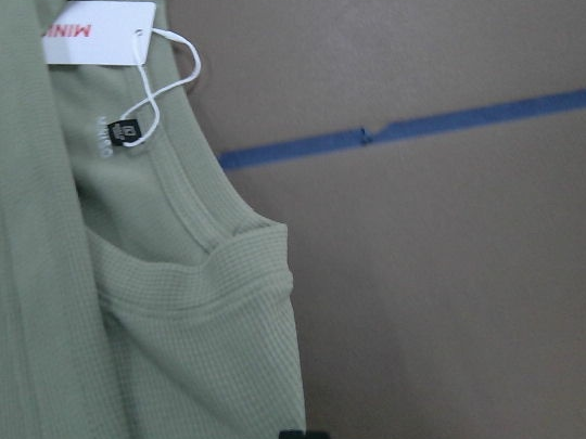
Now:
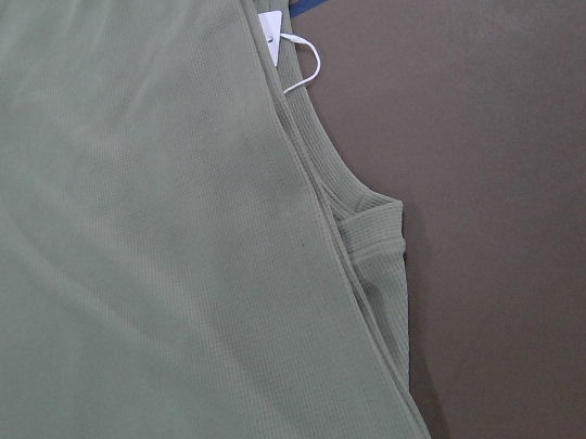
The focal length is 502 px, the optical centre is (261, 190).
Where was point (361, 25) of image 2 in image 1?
[492, 179]
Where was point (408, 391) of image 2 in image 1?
out of view
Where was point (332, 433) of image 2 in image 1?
out of view
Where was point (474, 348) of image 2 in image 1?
out of view
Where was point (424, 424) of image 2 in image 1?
out of view
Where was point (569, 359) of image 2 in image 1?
out of view
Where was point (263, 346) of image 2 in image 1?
out of view
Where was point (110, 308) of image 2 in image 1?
out of view
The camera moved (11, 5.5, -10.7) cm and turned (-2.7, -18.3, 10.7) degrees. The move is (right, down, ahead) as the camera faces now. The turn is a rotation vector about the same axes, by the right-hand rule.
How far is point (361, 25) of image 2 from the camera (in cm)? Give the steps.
Match in image 1: (492, 179)
Lens distortion: small
Without the rotation = (492, 179) rotated by (2.7, 18.3, -10.7) degrees = (719, 79)
Disparity in x = 719 - 361 = 358 px
Pixels from centre = 719 - 261 = 458 px
Depth = (focal length * move right - pixels from centre * move ahead) / disparity = (502 * 11 - 458 * (-10.7)) / 358 = (5522 - (-4900.6)) / 358 = 10422.6 / 358 = 29.1 cm
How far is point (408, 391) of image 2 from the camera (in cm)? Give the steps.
Match in image 1: out of view, so can't triangulate
Depth by eye ≈ 23.1 cm
